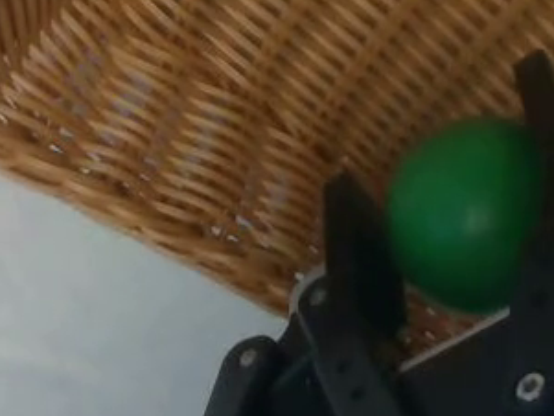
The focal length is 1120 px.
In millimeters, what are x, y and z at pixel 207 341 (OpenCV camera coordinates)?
(-26, 50, 417)

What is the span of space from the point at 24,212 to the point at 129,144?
0.255 ft

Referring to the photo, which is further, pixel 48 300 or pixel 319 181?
pixel 48 300

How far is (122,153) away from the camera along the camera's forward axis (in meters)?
0.318

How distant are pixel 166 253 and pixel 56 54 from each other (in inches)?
2.43

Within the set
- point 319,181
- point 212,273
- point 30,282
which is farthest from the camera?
point 30,282

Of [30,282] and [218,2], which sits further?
[30,282]

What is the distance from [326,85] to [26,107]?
0.090 meters

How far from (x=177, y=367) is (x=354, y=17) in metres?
0.161

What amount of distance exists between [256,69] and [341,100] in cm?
2.8

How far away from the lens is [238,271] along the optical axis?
12.77 inches

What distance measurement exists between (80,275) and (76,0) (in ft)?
0.367

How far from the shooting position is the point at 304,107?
13.70 inches

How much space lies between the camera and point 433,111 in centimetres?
34.9

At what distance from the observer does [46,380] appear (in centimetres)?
42.8

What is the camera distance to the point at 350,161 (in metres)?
0.359

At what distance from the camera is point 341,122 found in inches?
13.82

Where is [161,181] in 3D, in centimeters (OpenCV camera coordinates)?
(-3.3, -0.7, 32.3)

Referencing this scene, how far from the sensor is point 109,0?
328 mm

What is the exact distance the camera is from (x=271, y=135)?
1.141 feet

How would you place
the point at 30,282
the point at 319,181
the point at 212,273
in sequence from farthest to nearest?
the point at 30,282
the point at 319,181
the point at 212,273

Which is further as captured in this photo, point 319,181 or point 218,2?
point 319,181

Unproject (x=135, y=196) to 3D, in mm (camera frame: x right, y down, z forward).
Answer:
(-40, -3, 317)
